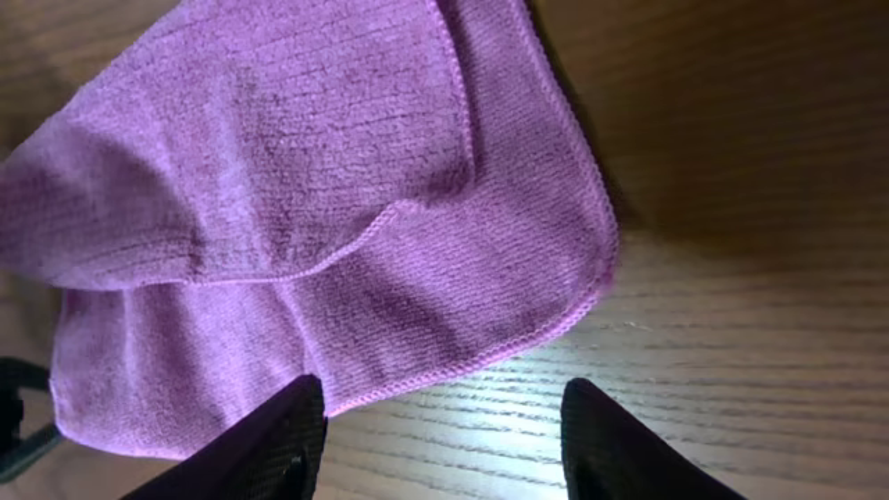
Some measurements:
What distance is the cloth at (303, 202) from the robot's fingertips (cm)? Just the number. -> 11.2
